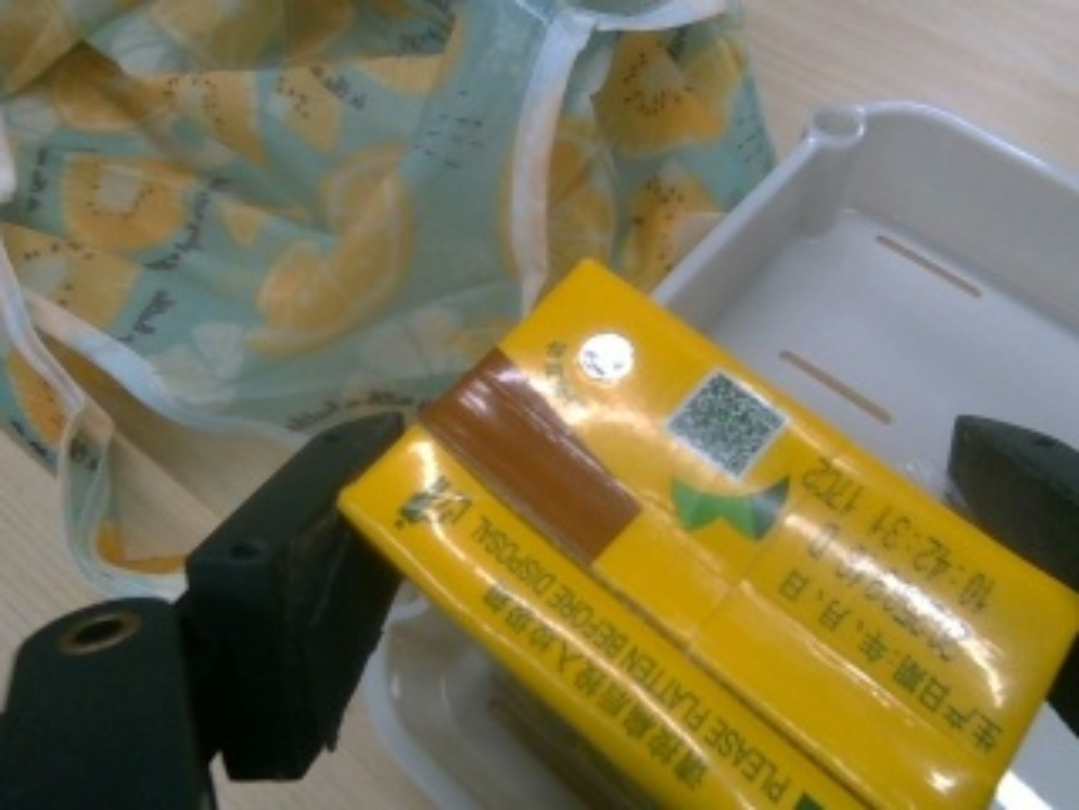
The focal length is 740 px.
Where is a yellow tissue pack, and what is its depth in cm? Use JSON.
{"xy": [763, 619], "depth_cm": 5.8}
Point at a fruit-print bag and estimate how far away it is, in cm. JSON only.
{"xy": [247, 200], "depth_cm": 22.7}
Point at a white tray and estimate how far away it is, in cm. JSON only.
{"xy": [925, 278], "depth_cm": 22.3}
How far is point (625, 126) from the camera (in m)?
0.198
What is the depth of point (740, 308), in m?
0.217
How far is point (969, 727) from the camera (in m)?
0.055
